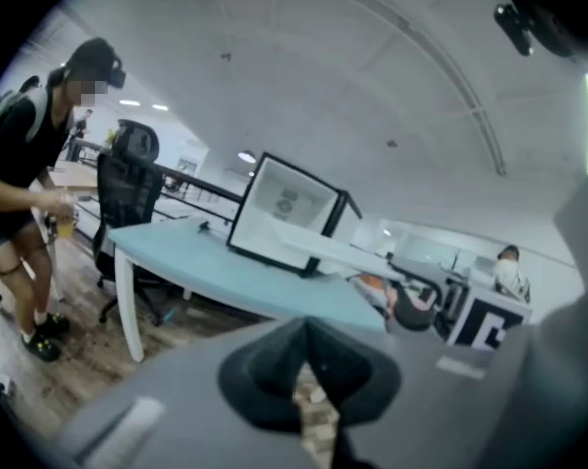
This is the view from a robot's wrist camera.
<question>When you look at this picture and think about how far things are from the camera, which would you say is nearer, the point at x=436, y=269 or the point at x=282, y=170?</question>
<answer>point at x=436, y=269</answer>
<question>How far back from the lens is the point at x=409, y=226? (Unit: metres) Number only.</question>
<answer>3.86</answer>
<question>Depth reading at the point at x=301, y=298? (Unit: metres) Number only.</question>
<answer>0.51</answer>
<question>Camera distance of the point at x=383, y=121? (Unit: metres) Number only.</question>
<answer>1.74</answer>
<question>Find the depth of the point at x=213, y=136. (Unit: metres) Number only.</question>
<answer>3.54</answer>
